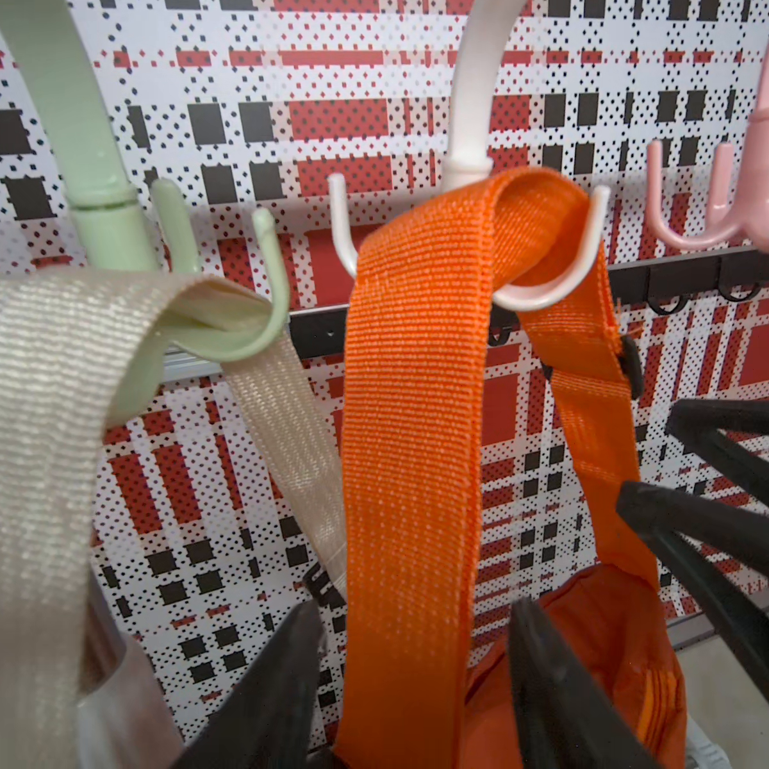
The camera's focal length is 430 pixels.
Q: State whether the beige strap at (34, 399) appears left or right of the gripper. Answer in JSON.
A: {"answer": "left"}
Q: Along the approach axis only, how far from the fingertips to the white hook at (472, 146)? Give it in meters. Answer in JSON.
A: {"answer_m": 0.07}
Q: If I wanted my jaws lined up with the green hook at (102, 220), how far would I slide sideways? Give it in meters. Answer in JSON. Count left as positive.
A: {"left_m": 0.07}
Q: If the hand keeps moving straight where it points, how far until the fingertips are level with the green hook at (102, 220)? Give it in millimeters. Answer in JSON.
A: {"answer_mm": 41}
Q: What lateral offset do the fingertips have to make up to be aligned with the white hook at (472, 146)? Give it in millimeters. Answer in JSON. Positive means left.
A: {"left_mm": -17}
